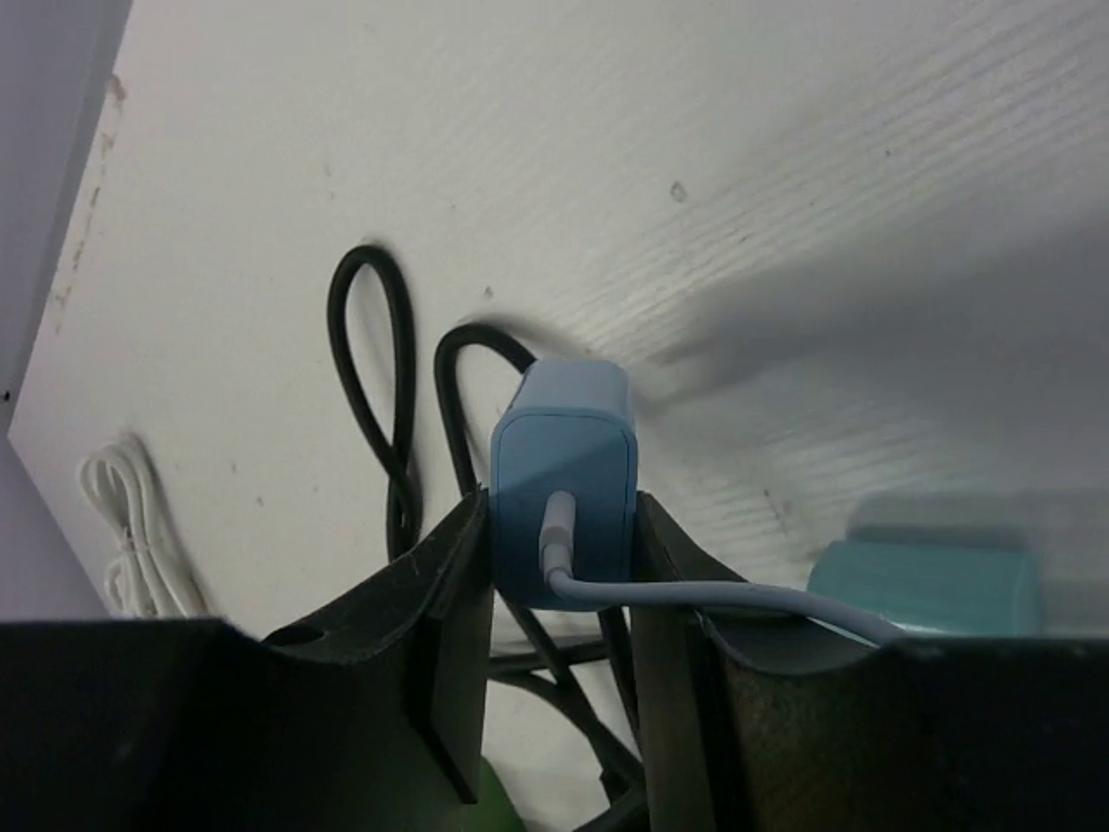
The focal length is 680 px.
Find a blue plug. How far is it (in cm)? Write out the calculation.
Pixel: (564, 437)
Endpoints: (491, 485), (635, 485)
Span in pixels = 635 - 491 = 144 px
Real span ≈ 2.7 cm
Distance from the camera = focal length * real span / span in pixels = 680 * 2.7 / 144 = 12.8 cm
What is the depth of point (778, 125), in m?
0.145
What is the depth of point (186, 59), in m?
0.272
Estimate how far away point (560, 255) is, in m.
0.194
